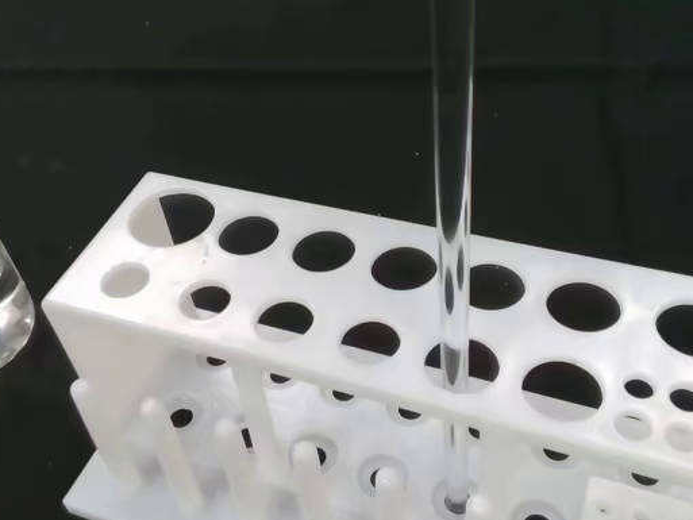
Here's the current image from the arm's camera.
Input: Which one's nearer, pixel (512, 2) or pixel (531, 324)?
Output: Pixel (531, 324)
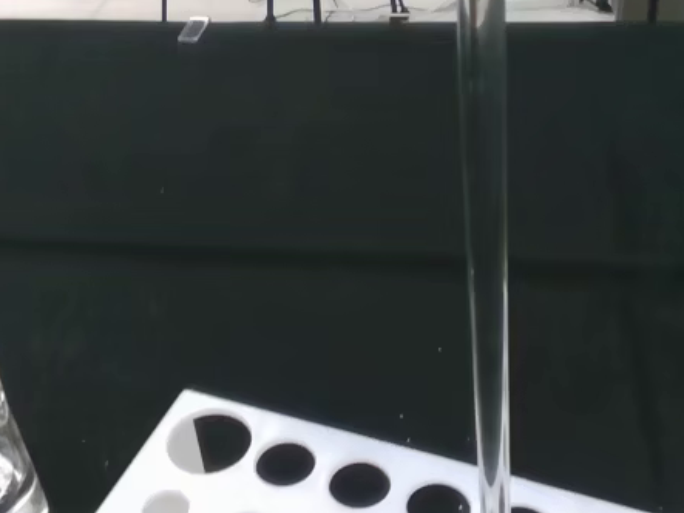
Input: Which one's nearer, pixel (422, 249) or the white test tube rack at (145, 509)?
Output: The white test tube rack at (145, 509)
